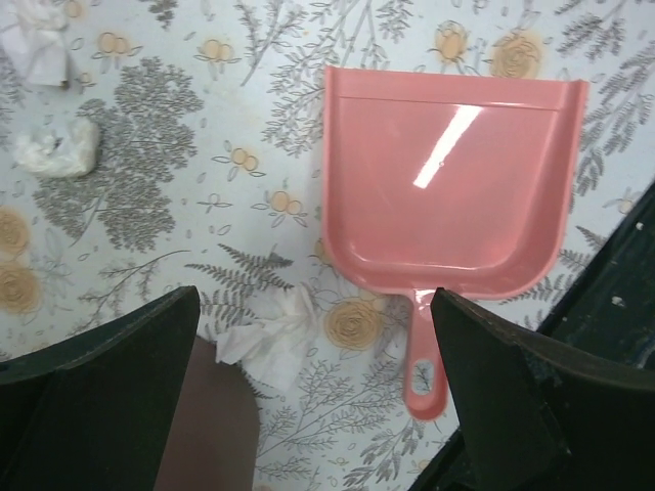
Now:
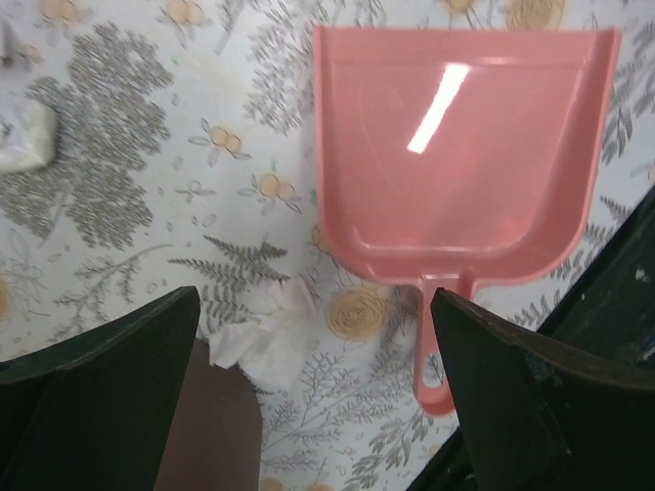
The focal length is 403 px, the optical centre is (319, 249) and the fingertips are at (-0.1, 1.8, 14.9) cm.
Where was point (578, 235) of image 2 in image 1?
[555, 256]
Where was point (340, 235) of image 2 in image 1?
[341, 248]
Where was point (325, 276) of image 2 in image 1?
[326, 287]
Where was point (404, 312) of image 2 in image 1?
[397, 324]
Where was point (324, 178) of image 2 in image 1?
[329, 196]
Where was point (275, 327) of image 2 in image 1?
[278, 331]
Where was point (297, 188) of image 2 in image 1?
[304, 205]
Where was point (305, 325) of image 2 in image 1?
[305, 331]
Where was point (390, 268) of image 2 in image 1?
[386, 280]
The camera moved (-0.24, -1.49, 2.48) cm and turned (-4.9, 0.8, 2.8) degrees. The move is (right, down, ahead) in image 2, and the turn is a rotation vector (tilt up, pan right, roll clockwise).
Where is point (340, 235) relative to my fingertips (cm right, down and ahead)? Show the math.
In image 1: (341, 248)
Lens distortion: small
Corrected for the turn = (341, 248) rotated by (4.9, -0.8, -2.8) degrees = (335, 213)
Parallax in y = 213 - 235 = -22 px
Pixels from centre = 213 - 249 = -36 px
Depth = (focal length * move down - pixels from centre * move ahead) / parallax = (403 * (-1.49) - (-36) * 2.48) / (-22) = (-600.47 - (-89.28)) / (-22) = -511.19 / (-22) = 23.2 cm
Right of the camera = (x - centre x) * depth / focal length = (340 - 319) * 23.2 / 403 = 1.2 cm
Down from the camera = (y - centre y) * depth / focal length = (235 - 249) * 23.2 / 403 = -0.8 cm
Offset = (right, down, depth) - fingertips = (1.2, -0.8, 23.2) - (-0.1, 1.8, 14.9) = (1.3, -2.6, 8.3) cm
If I closed now, would that point be between the fingertips? no
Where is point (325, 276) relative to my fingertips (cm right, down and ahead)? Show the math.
In image 1: (326, 287)
Lens distortion: small
Corrected for the turn = (326, 287) rotated by (4.9, -0.8, -2.8) degrees = (321, 252)
Parallax in y = 252 - 276 = -24 px
Pixels from centre = 252 - 249 = 3 px
Depth = (focal length * move down - pixels from centre * move ahead) / parallax = (403 * (-1.49) - 3 * 2.48) / (-24) = (-600.47 - 7.44) / (-24) = -607.91 / (-24) = 25.3 cm
Right of the camera = (x - centre x) * depth / focal length = (325 - 319) * 25.3 / 403 = 0.4 cm
Down from the camera = (y - centre y) * depth / focal length = (276 - 249) * 25.3 / 403 = 1.7 cm
Offset = (right, down, depth) - fingertips = (0.4, 1.7, 25.3) - (-0.1, 1.8, 14.9) = (0.5, -0.1, 10.4) cm
If I closed now, would that point be between the fingertips? no
